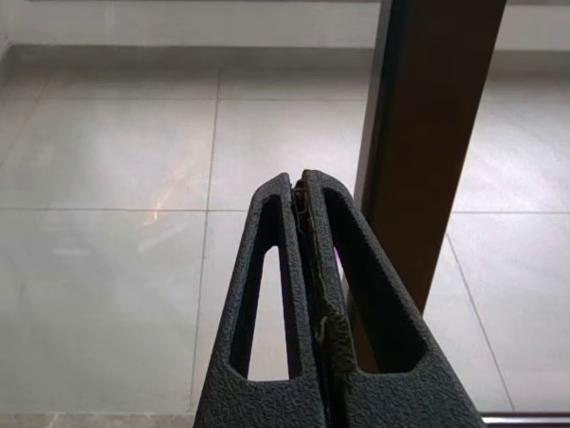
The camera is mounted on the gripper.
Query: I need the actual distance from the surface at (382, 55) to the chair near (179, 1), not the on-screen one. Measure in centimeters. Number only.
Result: Not in frame.
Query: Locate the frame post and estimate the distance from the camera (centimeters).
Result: (446, 59), 55.4 centimeters
